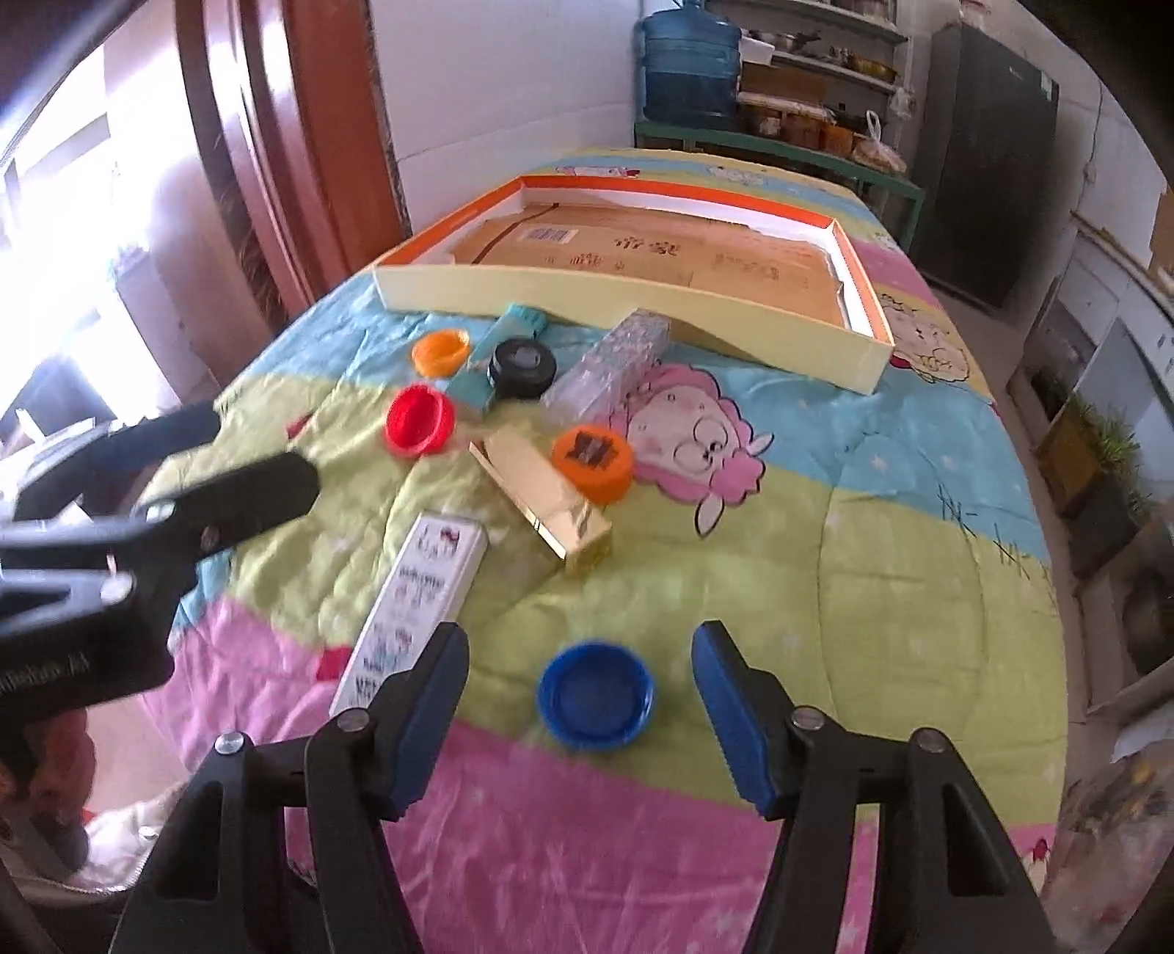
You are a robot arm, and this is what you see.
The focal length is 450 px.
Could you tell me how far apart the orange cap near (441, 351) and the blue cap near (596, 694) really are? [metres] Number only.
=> 0.179
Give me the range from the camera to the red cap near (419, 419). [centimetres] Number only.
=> 18.1
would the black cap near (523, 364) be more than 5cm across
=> Nope.
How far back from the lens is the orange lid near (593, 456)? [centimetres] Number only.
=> 15.9
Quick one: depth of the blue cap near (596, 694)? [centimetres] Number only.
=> 11.9
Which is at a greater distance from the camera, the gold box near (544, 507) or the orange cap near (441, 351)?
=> orange cap
